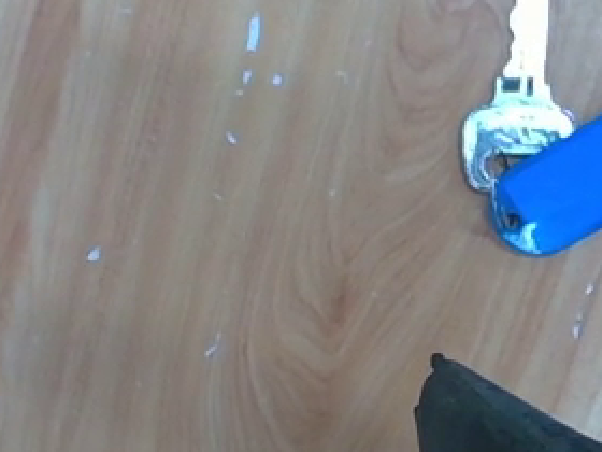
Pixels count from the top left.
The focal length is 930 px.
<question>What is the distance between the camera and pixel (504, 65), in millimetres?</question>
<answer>226 mm</answer>
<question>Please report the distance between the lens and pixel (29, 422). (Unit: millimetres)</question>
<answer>245 mm</answer>
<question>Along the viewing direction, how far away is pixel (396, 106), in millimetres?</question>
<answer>230 mm</answer>
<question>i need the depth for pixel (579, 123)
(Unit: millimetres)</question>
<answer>223 mm</answer>
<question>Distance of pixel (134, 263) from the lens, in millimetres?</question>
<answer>240 mm</answer>
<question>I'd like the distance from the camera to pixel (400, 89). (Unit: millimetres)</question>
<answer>230 mm</answer>
